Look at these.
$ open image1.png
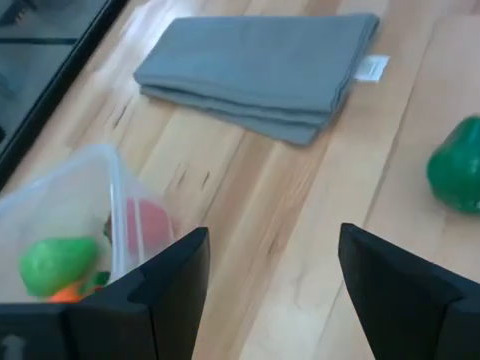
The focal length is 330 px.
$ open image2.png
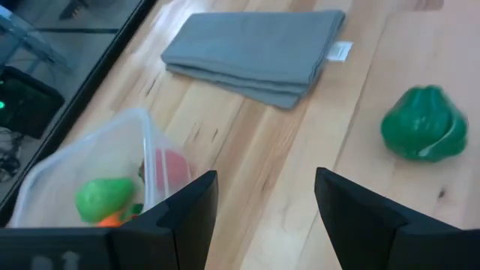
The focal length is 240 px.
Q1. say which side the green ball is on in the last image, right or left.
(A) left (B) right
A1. A

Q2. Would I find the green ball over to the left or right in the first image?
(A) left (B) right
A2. A

